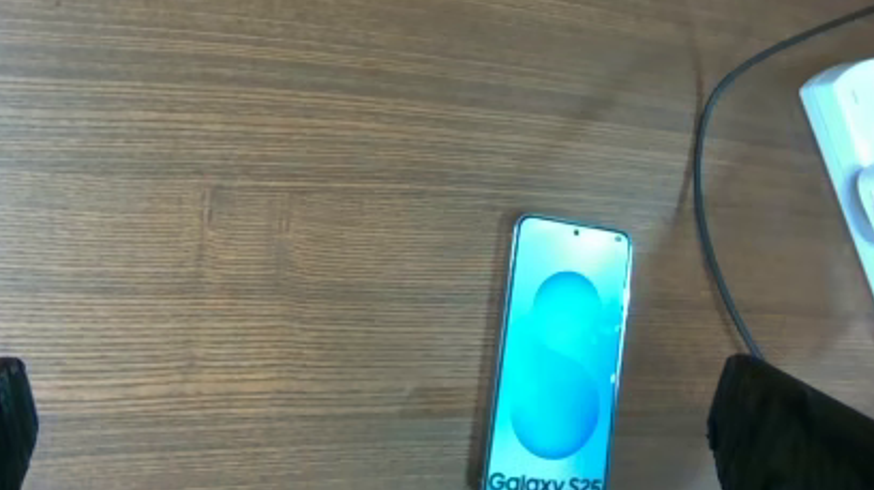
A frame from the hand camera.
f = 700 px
> The phone, relative to the gripper: left side or right side?
Right
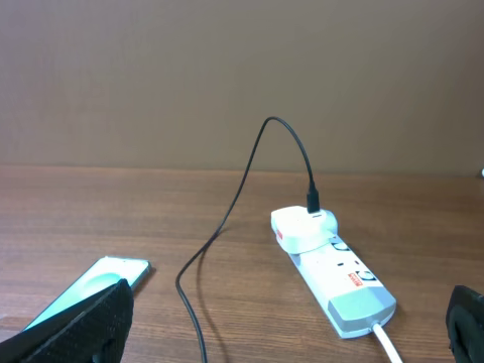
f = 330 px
> The phone, relative to the gripper: left side or right side?
Left
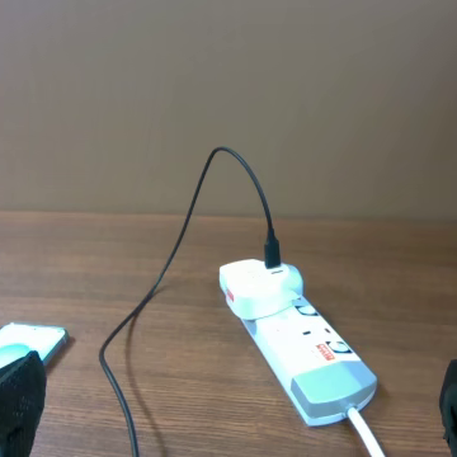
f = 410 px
> The phone, relative to the gripper: left side or right side?
Left
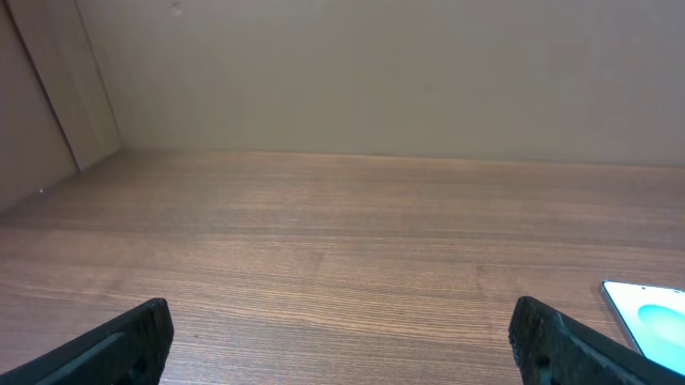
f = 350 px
> The phone, relative to the gripper: left side or right side?
Right
